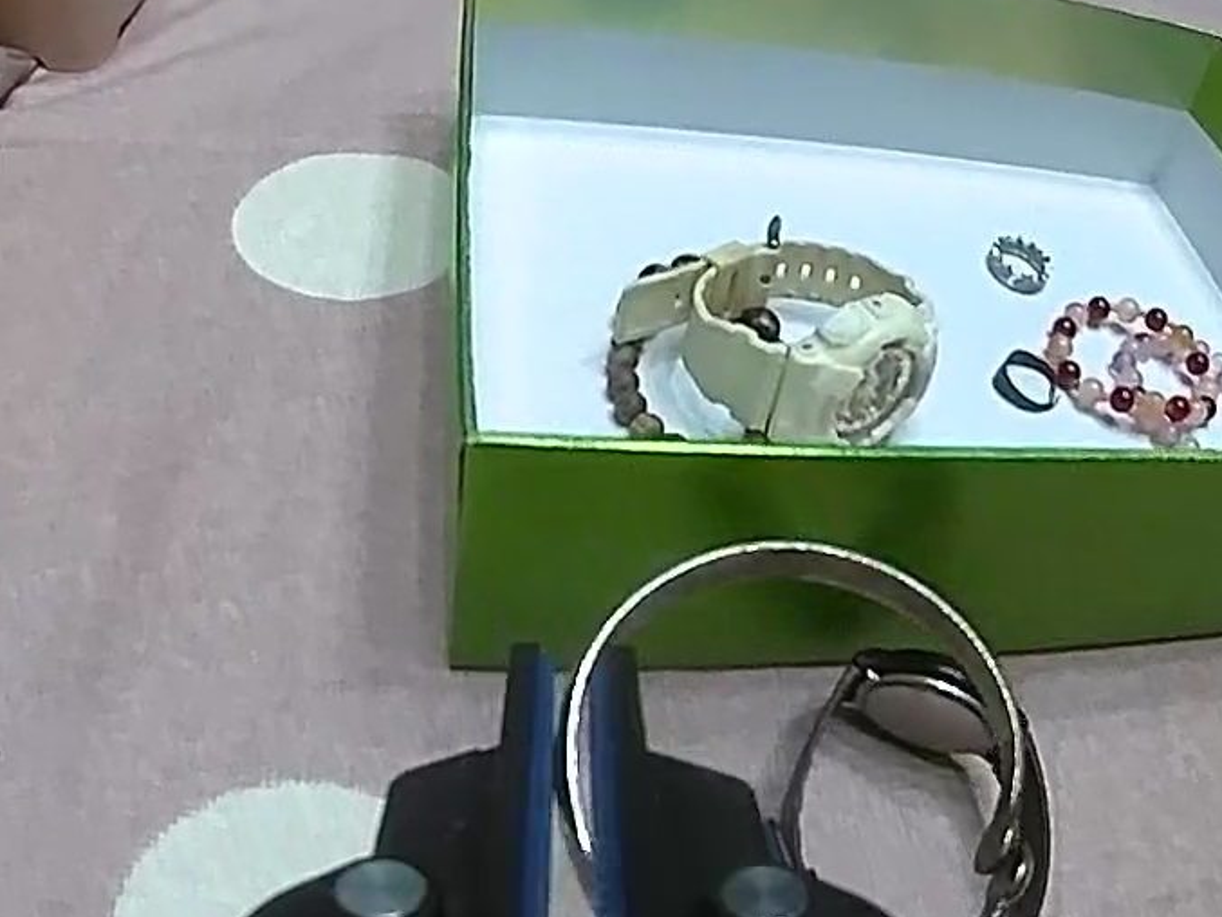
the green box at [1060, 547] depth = 0.207m.
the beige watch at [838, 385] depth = 0.248m.
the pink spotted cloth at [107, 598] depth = 0.225m.
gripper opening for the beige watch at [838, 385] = 0.071m.
